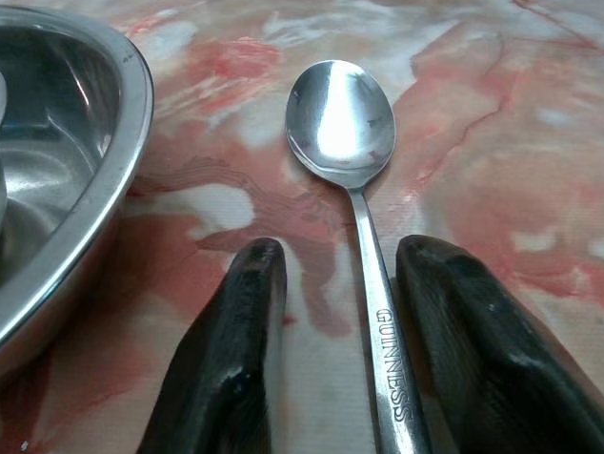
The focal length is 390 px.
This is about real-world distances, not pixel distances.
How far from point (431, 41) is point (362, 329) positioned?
6.74 inches

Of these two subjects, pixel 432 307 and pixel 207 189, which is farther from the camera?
pixel 207 189

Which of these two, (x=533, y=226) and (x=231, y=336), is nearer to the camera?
(x=231, y=336)

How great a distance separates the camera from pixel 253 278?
3.29 inches

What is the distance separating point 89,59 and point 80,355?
86mm

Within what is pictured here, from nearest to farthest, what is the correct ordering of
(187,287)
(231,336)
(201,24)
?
(231,336)
(187,287)
(201,24)

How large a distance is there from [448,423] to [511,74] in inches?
6.52

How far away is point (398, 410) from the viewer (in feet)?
0.277

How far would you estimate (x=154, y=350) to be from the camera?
0.099 metres

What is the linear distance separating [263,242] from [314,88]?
7.3cm

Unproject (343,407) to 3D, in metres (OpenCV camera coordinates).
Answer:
(0.009, 0.041, 0.088)

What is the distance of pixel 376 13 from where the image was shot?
228 mm

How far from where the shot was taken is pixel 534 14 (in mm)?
220

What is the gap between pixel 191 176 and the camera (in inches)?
5.63

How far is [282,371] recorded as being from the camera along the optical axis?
9.5cm

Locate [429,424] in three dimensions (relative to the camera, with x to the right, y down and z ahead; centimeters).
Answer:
(2.9, 4.5, 8.7)

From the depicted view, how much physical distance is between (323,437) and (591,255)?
0.095 metres

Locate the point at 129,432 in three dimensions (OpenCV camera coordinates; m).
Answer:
(-0.039, 0.047, 0.087)

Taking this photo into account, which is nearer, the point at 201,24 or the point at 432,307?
the point at 432,307

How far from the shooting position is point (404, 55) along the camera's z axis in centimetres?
19.5

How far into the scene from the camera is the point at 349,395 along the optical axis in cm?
9.0

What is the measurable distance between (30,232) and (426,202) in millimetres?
132

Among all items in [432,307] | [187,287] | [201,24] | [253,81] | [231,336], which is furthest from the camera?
[201,24]
